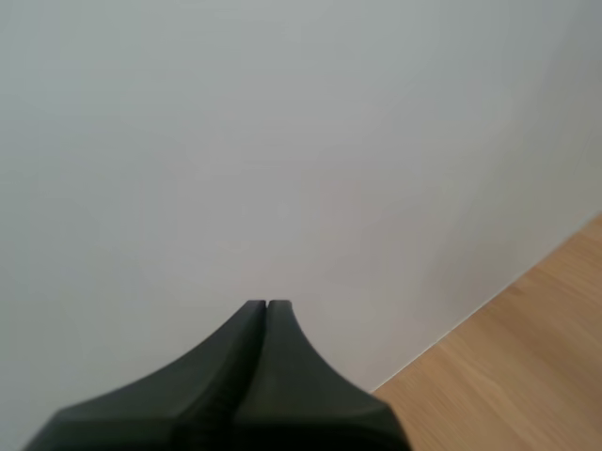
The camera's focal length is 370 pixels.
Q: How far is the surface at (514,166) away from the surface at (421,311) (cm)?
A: 20.2 centimetres
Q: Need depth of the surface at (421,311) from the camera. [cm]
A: 46.0 centimetres
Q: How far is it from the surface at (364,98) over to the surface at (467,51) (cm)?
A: 9.5 centimetres
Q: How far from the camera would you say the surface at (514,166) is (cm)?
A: 39.0 centimetres
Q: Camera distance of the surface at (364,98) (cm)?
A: 25.8 centimetres
